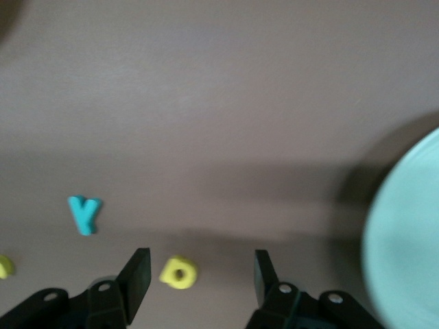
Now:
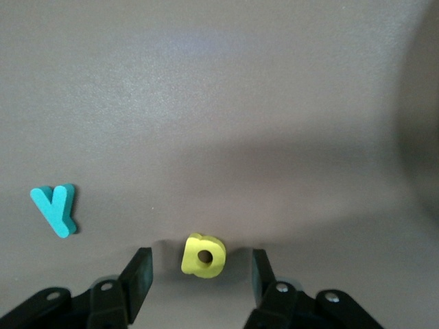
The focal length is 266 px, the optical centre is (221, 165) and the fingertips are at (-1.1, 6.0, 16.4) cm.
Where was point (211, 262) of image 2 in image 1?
[185, 279]
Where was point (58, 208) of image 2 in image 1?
[86, 214]
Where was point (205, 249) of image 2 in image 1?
[182, 269]
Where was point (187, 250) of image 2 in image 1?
[169, 266]
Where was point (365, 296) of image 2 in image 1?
out of view
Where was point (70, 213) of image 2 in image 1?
[94, 218]
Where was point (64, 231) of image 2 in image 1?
[86, 231]
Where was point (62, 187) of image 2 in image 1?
[93, 200]
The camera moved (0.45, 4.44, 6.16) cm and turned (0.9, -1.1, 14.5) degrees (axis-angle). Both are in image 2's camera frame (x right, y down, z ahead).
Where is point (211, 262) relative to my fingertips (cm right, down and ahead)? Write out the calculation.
In image 1: (185, 279)
Lens distortion: small
Corrected for the turn = (185, 279) rotated by (-0.9, 1.1, -14.5) degrees = (220, 289)
Disparity in y = 289 - 262 = 27 px
Pixels from centre = 289 - 165 = 124 px
Depth = (focal length * move down - pixels from centre * move ahead) / disparity = (266 * 4.44 - 124 * 6.16) / 27 = (1181.04 - 763.84) / 27 = 417.2 / 27 = 15.5 cm
Right of the camera = (x - centre x) * depth / focal length = (211 - 221) * 15.5 / 266 = -0.6 cm
Down from the camera = (y - centre y) * depth / focal length = (262 - 165) * 15.5 / 266 = 5.7 cm
Offset = (right, down, depth) - fingertips = (-0.6, 5.7, 15.5) - (-1.1, 6.0, 16.4) = (0.5, -0.3, -0.9) cm
Between the fingers? yes
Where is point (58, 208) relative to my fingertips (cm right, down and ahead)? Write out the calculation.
In image 1: (86, 214)
Lens distortion: small
Corrected for the turn = (86, 214) rotated by (-0.9, 1.1, -14.5) degrees = (109, 249)
Disparity in x = 109 - 58 = 51 px
Pixels from centre = 109 - 221 = -112 px
Depth = (focal length * move right - pixels from centre * move ahead) / disparity = (266 * 0.45 - (-112) * 6.16) / 51 = (119.7 - (-689.92)) / 51 = 809.62 / 51 = 15.9 cm
Right of the camera = (x - centre x) * depth / focal length = (58 - 221) * 15.9 / 266 = -9.7 cm
Down from the camera = (y - centre y) * depth / focal length = (208 - 165) * 15.9 / 266 = 2.6 cm
Offset = (right, down, depth) - fingertips = (-9.7, 2.6, 15.9) - (-1.1, 6.0, 16.4) = (-8.6, -3.4, -0.5) cm
Between the fingers? no
